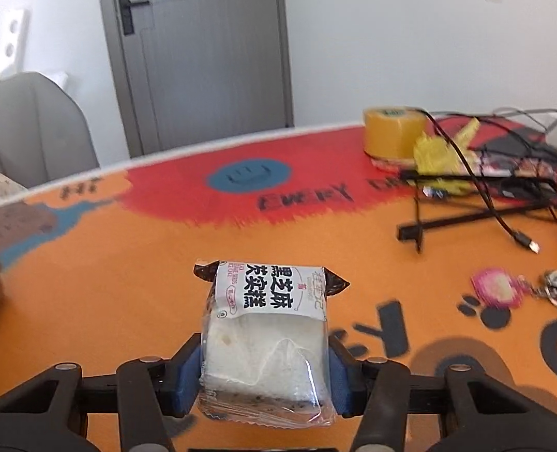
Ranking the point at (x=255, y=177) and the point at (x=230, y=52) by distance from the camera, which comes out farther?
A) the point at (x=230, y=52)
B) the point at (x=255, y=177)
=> A
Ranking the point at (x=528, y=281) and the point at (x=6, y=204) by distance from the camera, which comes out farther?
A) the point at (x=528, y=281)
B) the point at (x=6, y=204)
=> B
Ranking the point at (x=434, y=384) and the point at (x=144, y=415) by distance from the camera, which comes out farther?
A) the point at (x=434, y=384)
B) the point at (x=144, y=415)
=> A
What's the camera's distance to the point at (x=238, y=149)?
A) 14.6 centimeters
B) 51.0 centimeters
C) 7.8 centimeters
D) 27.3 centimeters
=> B
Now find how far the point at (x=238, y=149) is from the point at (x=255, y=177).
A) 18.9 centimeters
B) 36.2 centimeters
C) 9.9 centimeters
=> C
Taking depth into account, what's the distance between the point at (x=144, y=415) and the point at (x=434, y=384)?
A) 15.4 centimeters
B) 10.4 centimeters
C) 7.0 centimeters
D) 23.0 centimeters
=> C
